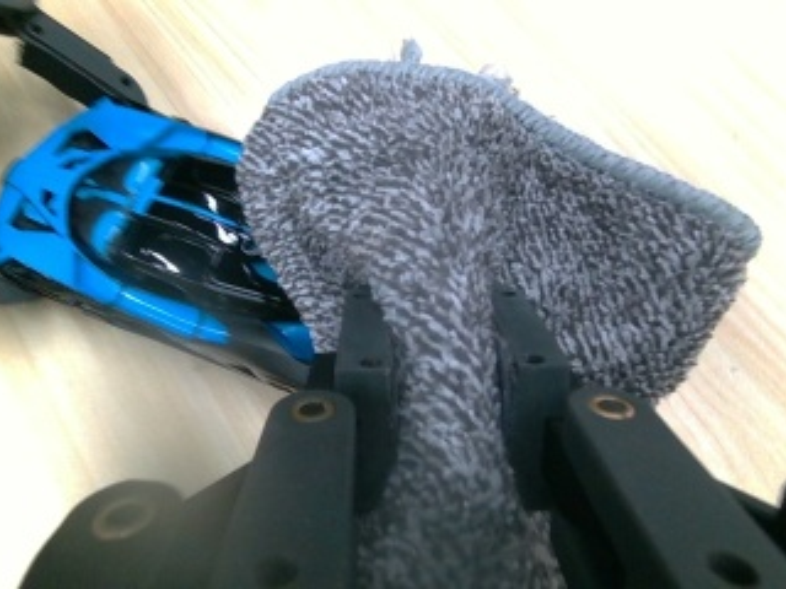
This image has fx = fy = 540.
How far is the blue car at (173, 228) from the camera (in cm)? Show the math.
True size ~ 6.4 cm
Edges: (134, 331), (209, 133)
Size in the image = sqrt((209 - 134)**2 + (331 - 133)**2) = 212 px
Depth = focal length * true size / size in the image = 540 * 6.4 / 212 = 16.3 cm
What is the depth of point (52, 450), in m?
0.159
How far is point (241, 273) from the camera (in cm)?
14.9
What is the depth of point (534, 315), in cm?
8.5
